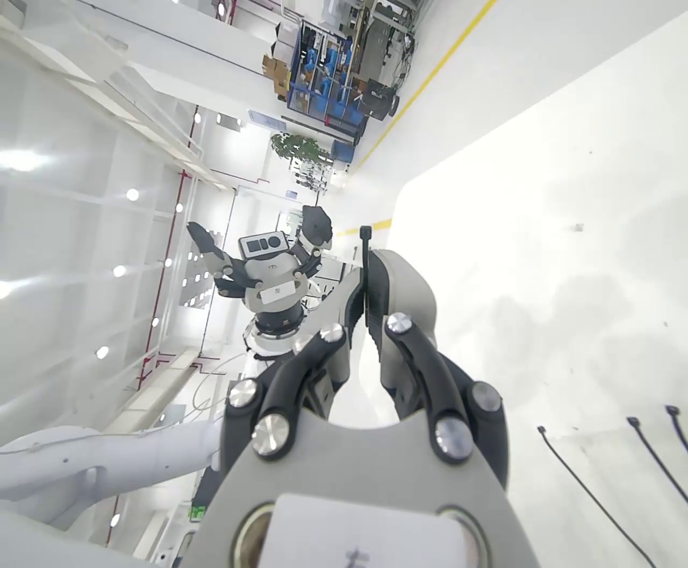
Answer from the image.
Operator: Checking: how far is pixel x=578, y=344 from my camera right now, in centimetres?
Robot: 21.7 cm
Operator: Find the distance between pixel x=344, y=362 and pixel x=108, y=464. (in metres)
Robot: 0.621 m
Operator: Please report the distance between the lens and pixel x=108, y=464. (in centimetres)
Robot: 40.8 cm
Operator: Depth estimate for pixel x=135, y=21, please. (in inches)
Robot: 141.7 in
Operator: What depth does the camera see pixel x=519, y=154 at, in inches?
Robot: 12.9 in
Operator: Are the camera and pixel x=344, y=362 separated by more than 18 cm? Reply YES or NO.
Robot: NO
